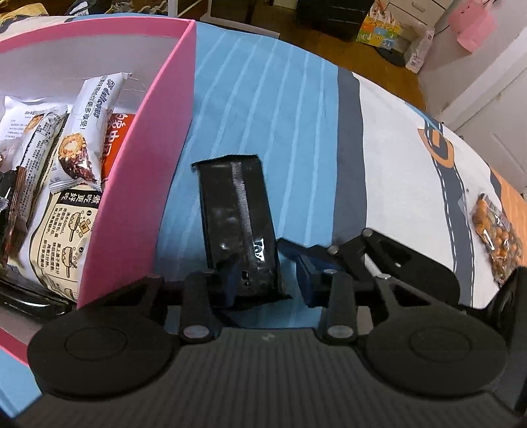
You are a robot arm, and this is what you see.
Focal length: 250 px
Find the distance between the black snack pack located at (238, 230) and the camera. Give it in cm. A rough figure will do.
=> roughly 18 centimeters
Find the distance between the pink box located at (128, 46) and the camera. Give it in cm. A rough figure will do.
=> roughly 14 centimeters
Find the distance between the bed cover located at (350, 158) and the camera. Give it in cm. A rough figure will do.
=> roughly 24 centimeters
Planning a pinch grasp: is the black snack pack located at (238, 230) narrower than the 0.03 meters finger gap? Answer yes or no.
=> no
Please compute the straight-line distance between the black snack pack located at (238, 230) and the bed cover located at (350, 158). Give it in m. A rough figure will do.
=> roughly 0.14 meters
